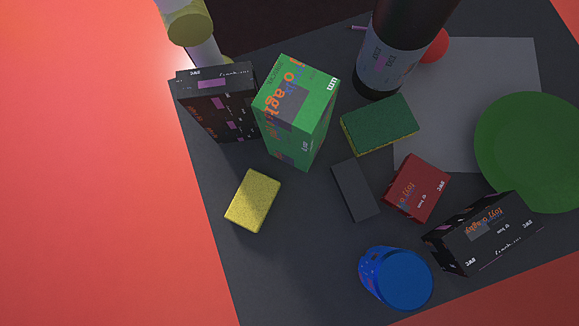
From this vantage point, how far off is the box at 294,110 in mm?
It's 322 mm away.
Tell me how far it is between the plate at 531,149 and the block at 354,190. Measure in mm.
Straight line: 308 mm.
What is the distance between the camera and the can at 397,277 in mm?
The camera is 375 mm from the can at 397,277.
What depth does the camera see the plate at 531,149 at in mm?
The depth is 511 mm.
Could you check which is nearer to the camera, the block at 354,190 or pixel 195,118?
Pixel 195,118 is nearer the lens.
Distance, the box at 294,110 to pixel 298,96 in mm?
That's roughly 17 mm.
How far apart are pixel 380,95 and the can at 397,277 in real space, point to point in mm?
Somewhere around 294 mm.
